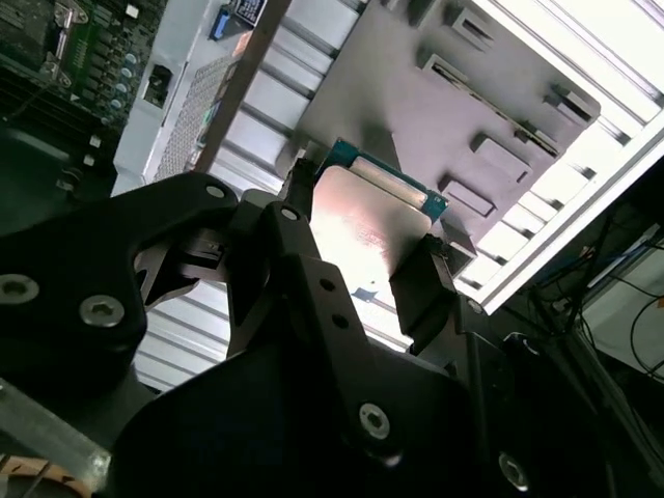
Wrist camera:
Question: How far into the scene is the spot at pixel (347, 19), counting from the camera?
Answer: 329 millimeters

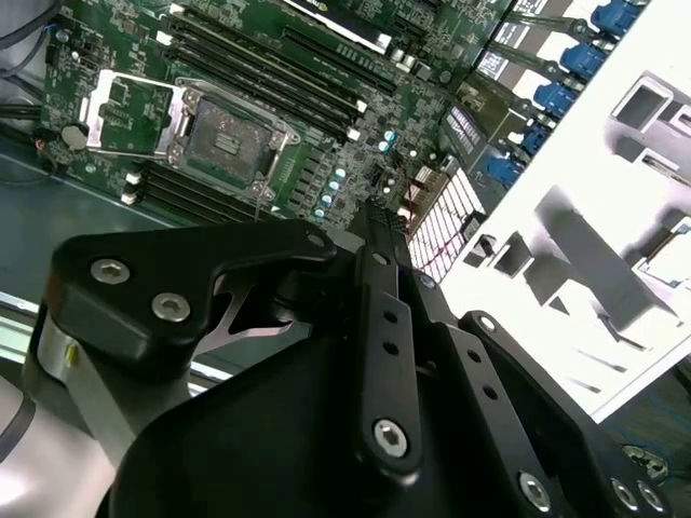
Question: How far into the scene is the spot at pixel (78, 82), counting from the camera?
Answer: 326 millimeters

